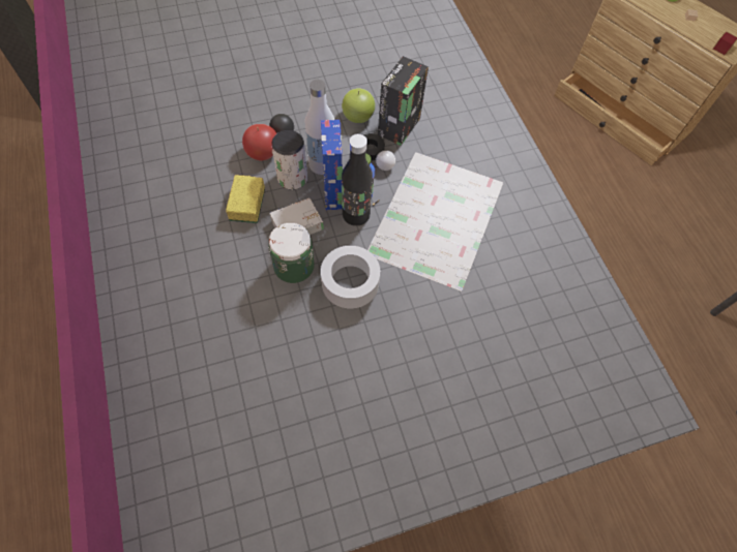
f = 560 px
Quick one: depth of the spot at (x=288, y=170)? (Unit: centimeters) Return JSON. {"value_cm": 116.6}
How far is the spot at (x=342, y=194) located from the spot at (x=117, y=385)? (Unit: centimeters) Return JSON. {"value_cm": 55.2}
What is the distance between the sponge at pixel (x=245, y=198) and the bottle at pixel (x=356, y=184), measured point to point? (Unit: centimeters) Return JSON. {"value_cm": 25.4}
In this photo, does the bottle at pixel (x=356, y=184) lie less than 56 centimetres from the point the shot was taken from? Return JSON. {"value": false}
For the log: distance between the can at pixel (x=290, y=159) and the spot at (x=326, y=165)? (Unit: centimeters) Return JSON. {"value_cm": 10.1}
